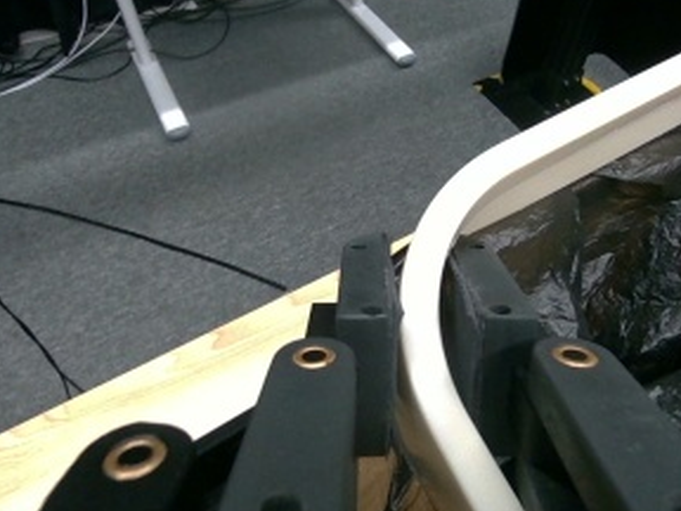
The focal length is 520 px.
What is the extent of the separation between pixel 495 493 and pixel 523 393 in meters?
0.015

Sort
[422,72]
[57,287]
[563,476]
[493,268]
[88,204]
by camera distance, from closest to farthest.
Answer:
1. [563,476]
2. [493,268]
3. [57,287]
4. [88,204]
5. [422,72]

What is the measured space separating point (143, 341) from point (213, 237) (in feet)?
0.969

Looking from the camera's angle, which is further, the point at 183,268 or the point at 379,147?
the point at 379,147

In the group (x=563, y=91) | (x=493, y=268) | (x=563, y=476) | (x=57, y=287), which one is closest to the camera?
(x=563, y=476)

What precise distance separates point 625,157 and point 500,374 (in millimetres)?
77

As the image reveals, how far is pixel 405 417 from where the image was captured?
8.6 cm

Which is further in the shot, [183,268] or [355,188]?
[355,188]

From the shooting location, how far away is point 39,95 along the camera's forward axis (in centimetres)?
158.1

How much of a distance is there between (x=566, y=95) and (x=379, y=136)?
55.6 cm

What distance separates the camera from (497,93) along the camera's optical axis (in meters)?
1.541

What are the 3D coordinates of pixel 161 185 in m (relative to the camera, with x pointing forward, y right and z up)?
(1.363, -0.467, 0.183)

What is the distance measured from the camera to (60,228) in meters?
1.290

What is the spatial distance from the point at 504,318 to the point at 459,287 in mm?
13

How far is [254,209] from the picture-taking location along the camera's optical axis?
131.3cm

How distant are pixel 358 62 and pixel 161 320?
1.028 meters

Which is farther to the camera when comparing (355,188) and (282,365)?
(355,188)

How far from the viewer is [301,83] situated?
1597 mm

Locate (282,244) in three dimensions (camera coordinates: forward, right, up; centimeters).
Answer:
(124.9, -13.9, 2.6)

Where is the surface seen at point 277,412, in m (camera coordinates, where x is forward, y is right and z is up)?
(0.061, -0.007, -0.019)

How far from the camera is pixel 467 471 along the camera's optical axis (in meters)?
0.074

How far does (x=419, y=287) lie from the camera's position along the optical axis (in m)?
0.092

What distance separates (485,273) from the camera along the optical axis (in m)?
0.090
